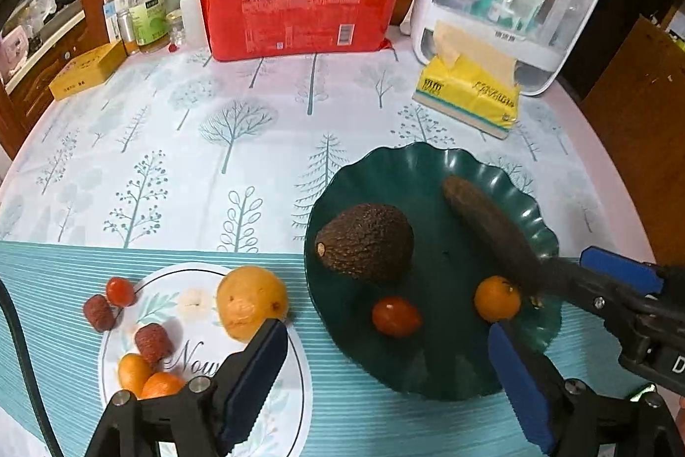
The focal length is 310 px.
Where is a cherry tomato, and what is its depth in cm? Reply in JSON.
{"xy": [395, 317], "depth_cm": 20.8}
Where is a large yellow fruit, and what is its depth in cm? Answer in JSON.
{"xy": [250, 295], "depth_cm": 18.0}
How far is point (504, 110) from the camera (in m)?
0.331
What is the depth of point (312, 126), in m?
0.321
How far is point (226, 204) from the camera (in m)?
0.258
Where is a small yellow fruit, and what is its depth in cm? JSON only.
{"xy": [497, 300], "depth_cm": 22.3}
